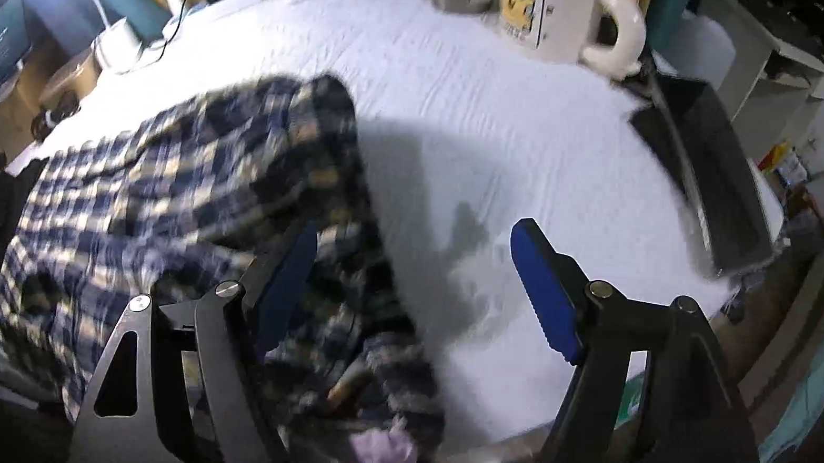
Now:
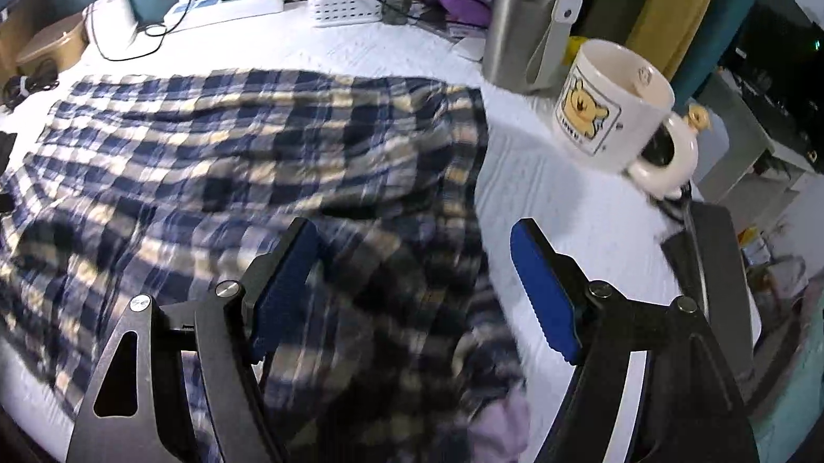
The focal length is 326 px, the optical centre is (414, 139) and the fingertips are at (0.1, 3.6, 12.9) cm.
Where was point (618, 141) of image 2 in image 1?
[557, 26]
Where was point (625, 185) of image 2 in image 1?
[584, 74]
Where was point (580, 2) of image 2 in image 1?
out of view
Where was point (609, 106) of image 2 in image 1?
out of view
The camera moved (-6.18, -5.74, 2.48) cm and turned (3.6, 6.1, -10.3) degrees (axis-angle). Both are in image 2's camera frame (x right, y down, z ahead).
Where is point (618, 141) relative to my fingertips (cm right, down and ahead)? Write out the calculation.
Same point in image 1: (557, 26)
Lens distortion: too large to triangulate
Estimated depth ≈ 22.4 cm
Right of the camera ≈ 16.4 cm
Down from the camera ≈ 0.2 cm
From the fingertips = (right, down, depth) - fingertips = (16.4, 0.2, 22.4) - (0.1, 3.6, 12.9) = (16.3, -3.4, 9.5) cm
Is that point where the fingertips would close? no
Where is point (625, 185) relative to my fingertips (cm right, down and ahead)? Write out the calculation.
Same point in image 1: (584, 74)
Lens distortion: too large to triangulate
Estimated depth ≈ 23.9 cm
Right of the camera ≈ 18.4 cm
Down from the camera ≈ 4.0 cm
From the fingertips = (right, down, depth) - fingertips = (18.4, 4.0, 23.9) - (0.1, 3.6, 12.9) = (18.3, 0.4, 11.0) cm
Is that point where the fingertips would close? no
